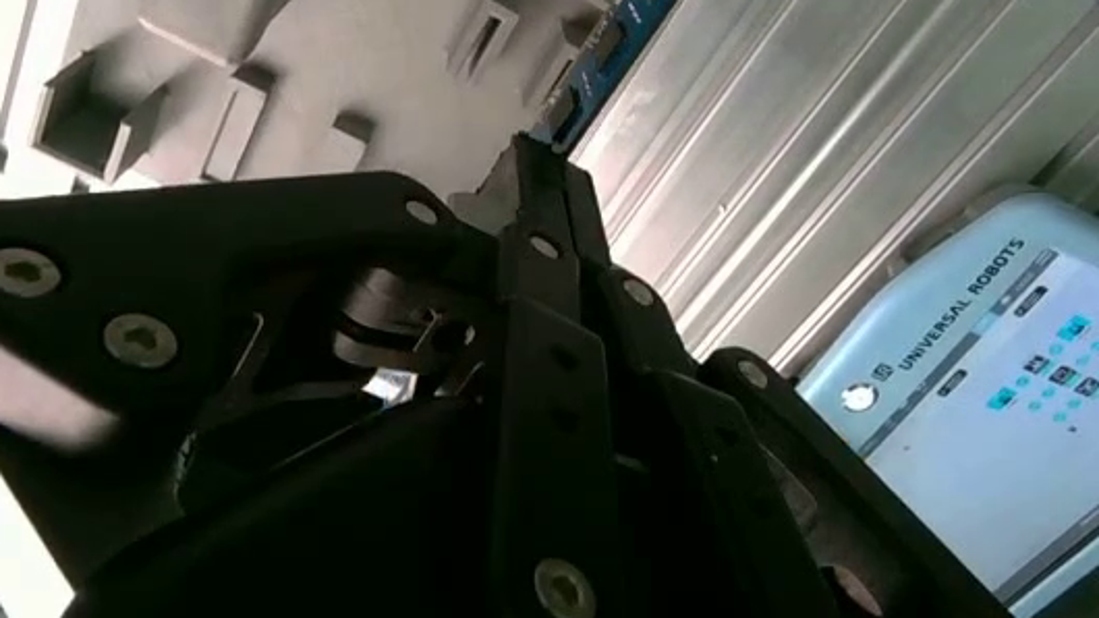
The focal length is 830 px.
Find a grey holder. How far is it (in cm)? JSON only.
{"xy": [92, 133], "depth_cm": 35.8}
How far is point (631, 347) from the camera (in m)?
0.116
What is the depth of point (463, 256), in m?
0.118
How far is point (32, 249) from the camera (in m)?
0.078
